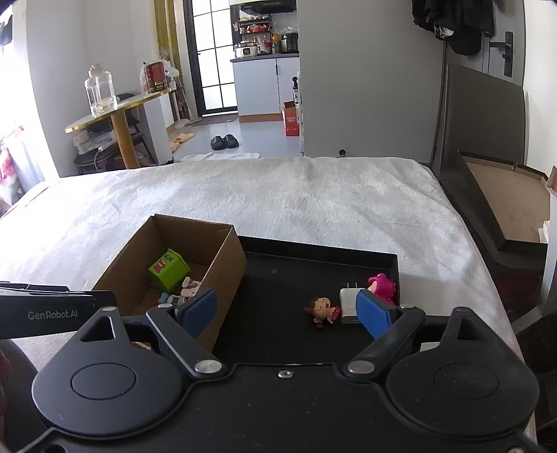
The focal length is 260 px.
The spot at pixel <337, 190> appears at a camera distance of sixty centimetres.
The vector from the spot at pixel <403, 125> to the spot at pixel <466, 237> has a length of one hundred thirty-three centimetres.
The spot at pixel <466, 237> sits forty-two centimetres from the camera.
